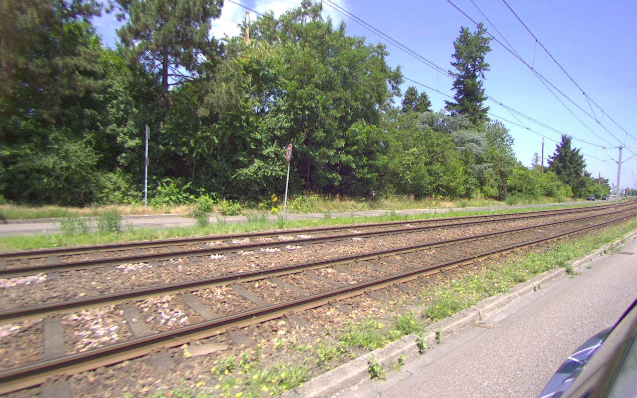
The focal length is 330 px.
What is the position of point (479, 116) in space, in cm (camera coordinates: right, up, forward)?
(2495, 1143, 4971)

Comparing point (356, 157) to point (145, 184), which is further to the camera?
point (356, 157)

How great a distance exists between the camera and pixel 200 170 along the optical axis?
57.3 feet

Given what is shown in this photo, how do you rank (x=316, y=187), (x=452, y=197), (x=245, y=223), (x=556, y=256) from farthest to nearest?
1. (x=452, y=197)
2. (x=316, y=187)
3. (x=245, y=223)
4. (x=556, y=256)

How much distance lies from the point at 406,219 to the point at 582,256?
8375 mm

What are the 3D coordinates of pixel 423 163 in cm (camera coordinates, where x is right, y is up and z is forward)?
(912, 257, 2741)

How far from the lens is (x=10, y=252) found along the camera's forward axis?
6685 mm

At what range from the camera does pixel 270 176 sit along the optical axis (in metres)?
18.9

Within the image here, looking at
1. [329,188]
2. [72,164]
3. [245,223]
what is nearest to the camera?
[245,223]

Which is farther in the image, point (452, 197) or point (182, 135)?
point (452, 197)

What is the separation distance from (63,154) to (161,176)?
5.30 m

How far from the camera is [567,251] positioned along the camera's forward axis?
8.13 metres

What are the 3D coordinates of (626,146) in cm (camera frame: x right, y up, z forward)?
(3696, 555, 3897)

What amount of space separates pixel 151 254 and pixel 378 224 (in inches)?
331

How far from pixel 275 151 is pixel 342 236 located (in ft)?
30.6

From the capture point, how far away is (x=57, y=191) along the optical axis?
1350cm

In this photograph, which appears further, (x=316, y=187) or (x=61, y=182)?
(x=316, y=187)

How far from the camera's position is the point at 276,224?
37.2 ft

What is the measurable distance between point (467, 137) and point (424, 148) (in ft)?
36.2

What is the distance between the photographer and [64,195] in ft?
44.4

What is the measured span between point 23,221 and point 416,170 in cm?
2600

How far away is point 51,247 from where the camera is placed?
718 cm

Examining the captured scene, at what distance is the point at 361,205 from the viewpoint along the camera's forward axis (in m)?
23.5
